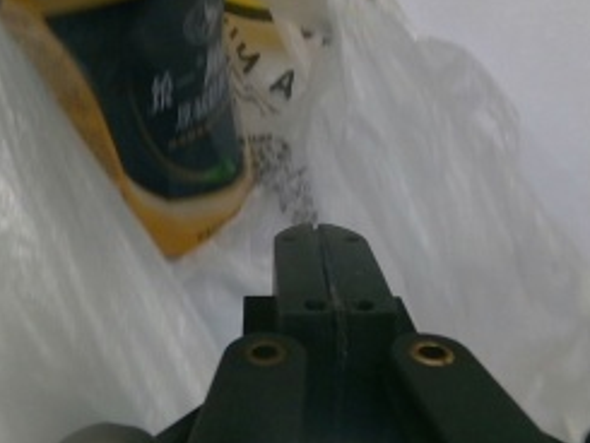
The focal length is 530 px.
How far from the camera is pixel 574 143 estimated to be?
22.7 cm

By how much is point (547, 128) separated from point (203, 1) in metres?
0.175

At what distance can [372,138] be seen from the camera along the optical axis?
7.88 inches

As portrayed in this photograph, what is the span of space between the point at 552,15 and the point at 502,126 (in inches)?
3.25

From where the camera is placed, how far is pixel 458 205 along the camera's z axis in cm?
19.3

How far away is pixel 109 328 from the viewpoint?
0.550ft

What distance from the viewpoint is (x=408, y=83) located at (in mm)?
219

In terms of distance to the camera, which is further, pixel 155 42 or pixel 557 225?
pixel 557 225

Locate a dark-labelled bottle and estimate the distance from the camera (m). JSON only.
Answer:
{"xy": [145, 80], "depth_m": 0.118}

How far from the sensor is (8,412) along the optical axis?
0.162 meters

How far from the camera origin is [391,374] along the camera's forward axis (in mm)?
70

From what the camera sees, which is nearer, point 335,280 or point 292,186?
point 335,280

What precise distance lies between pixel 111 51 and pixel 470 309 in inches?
5.33

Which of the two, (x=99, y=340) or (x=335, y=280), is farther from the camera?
(x=99, y=340)

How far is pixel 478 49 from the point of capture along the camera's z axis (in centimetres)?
25.4

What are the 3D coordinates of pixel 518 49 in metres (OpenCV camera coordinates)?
(0.106, -0.082, 0.255)

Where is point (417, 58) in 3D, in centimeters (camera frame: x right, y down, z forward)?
(5.4, -7.1, 23.4)

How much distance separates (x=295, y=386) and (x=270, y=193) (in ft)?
0.427
